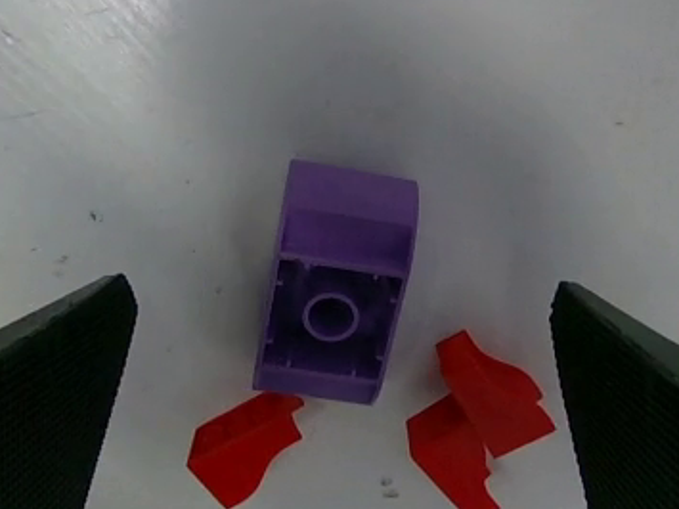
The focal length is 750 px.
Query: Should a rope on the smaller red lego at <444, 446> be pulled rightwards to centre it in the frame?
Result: no
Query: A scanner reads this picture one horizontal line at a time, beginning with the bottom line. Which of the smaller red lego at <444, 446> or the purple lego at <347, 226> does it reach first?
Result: the smaller red lego
